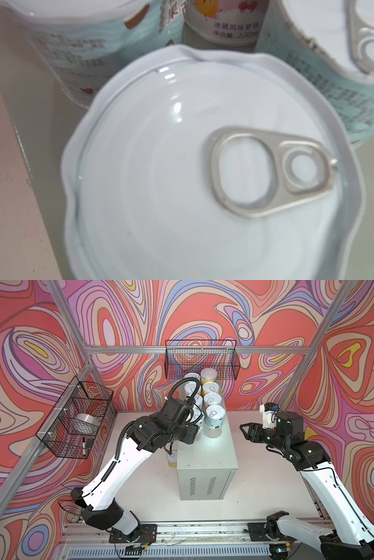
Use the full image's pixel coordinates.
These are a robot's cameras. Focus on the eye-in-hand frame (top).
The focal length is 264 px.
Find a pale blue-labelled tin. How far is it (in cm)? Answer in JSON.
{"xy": [198, 198], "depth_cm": 6.6}
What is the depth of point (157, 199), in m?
0.065
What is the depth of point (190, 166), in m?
0.069
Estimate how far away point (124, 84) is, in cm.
7.5
